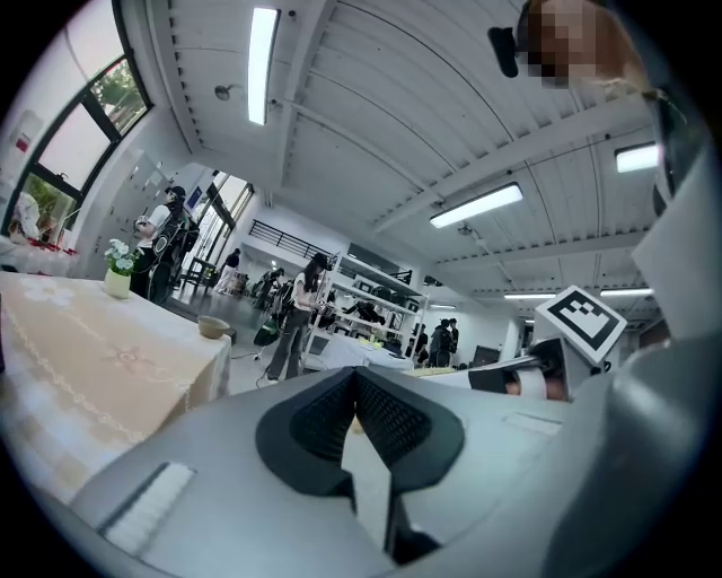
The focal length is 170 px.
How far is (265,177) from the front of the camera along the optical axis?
8.150ft

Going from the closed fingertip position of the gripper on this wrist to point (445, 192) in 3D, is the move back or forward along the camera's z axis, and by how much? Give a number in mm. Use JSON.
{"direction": "forward", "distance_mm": 1639}

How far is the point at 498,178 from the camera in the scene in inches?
55.07

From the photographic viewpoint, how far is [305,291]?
1776 millimetres

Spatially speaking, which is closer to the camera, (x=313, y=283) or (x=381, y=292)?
(x=313, y=283)

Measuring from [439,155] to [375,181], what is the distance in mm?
961

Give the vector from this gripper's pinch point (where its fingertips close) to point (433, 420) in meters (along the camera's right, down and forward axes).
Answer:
(0.029, 0.011, -0.046)

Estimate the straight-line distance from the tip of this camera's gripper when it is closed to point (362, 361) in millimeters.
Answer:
1365

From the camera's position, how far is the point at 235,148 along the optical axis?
6.544 ft

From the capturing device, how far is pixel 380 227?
2.990 metres

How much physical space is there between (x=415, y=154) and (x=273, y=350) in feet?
11.204

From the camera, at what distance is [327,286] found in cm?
234.1

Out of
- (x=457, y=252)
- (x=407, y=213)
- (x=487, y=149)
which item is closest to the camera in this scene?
(x=487, y=149)

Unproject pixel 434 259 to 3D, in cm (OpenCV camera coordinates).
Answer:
(188.2, -60.8, 383.9)

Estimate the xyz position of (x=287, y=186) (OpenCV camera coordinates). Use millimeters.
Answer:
(-1211, -1714, 2630)

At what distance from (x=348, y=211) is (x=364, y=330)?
7.185ft

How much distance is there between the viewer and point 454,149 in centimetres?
135.1

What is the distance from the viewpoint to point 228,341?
52.4 centimetres

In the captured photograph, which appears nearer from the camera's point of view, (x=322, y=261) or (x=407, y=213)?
(x=322, y=261)

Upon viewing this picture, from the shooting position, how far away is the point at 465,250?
303.1cm

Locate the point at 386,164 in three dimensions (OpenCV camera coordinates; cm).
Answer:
(37.5, -149.7, 184.6)

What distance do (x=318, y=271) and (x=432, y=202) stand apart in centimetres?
169.2

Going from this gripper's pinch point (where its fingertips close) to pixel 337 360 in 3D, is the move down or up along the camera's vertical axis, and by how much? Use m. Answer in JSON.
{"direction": "down", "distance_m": 0.738}

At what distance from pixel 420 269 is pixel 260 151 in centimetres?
389.1

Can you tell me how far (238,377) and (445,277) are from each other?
4648 millimetres

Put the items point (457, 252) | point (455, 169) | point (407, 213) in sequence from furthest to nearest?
point (457, 252) > point (407, 213) > point (455, 169)
